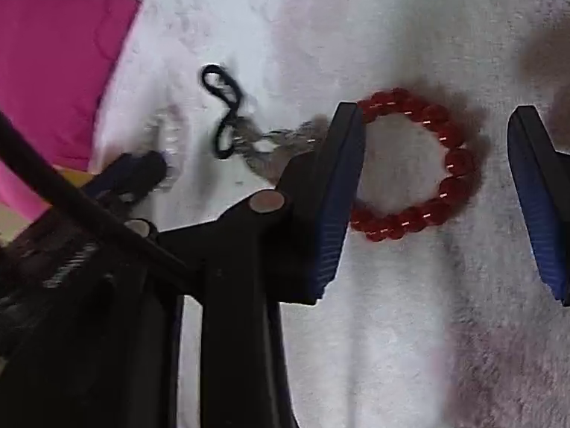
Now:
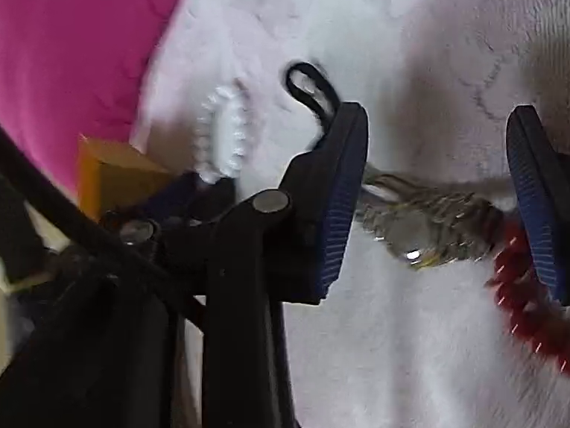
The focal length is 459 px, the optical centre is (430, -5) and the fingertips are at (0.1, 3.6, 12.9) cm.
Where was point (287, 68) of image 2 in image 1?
[202, 70]
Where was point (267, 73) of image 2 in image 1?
[190, 81]
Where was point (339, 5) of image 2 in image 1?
[236, 20]
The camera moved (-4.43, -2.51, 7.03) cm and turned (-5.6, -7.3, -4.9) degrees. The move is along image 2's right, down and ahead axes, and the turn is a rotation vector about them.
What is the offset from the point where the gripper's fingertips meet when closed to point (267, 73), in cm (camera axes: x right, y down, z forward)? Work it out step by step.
Same point in image 1: (190, 81)
Lens distortion: too large to triangulate
Depth by eye ≈ 25.2 cm
Right of the camera ≈ -9.5 cm
Down from the camera ≈ 4.6 cm
From the fingertips = (right, down, depth) - fingertips = (-9.5, 4.6, 25.2) - (0.1, 3.6, 12.9) = (-9.6, 1.0, 12.3) cm
Is that point where the fingertips would close? no
